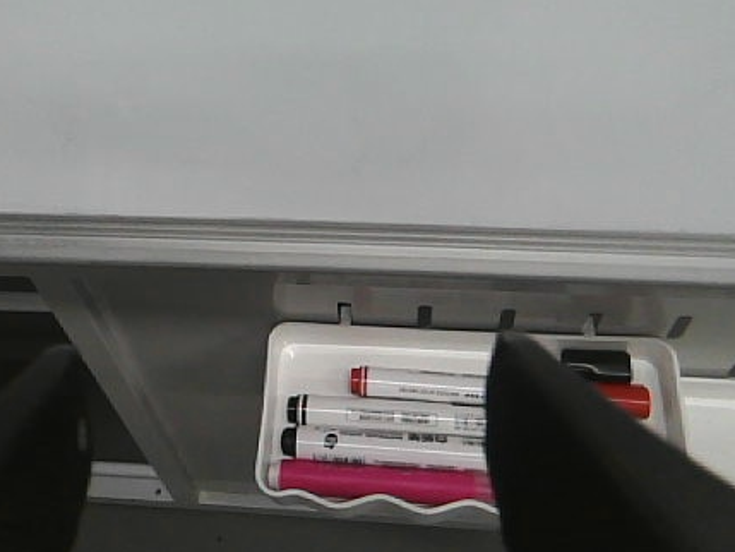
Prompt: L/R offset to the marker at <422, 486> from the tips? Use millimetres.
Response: 63 mm to the right.

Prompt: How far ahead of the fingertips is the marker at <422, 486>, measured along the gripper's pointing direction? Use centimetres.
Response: About 21.3 cm.

